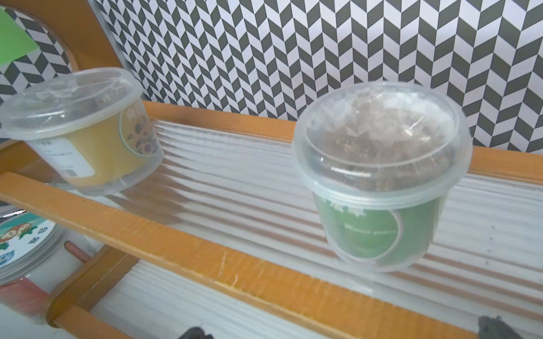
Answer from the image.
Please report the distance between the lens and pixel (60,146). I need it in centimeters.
about 20.6 cm
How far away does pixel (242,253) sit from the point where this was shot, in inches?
about 6.1 in
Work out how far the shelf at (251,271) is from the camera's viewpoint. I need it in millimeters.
about 145 mm
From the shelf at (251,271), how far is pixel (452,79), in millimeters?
about 373 mm
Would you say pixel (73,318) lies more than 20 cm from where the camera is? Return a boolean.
true
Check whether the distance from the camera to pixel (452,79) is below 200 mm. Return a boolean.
false
